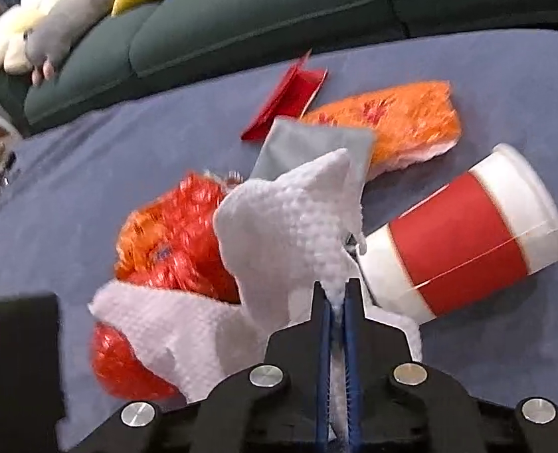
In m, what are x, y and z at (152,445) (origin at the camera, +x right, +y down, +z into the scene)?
(-0.026, 0.042, 0.069)

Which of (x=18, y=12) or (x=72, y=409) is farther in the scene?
(x=18, y=12)

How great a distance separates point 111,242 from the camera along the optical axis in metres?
0.38

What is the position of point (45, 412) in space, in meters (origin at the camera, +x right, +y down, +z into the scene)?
(-0.069, 0.054, 0.096)

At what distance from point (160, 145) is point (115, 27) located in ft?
3.10

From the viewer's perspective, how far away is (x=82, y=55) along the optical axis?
1.14m

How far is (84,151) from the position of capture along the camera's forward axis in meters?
0.53

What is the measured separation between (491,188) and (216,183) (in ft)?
0.54

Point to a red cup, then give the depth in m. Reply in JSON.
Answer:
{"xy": [461, 245], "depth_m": 0.159}

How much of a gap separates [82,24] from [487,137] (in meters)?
1.43

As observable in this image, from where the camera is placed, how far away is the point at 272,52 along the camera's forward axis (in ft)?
2.83

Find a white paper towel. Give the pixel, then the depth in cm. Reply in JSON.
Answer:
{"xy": [294, 232], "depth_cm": 14.3}

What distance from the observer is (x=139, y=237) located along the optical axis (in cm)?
30.2

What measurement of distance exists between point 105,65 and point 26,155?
1.637 ft

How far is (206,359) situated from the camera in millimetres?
201

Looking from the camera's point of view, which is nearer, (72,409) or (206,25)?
(72,409)

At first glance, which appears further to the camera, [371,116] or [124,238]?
[124,238]

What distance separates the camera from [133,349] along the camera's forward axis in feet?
0.65

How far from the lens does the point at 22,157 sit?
691 mm

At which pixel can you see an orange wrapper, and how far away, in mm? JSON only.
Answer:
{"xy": [394, 118], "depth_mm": 256}
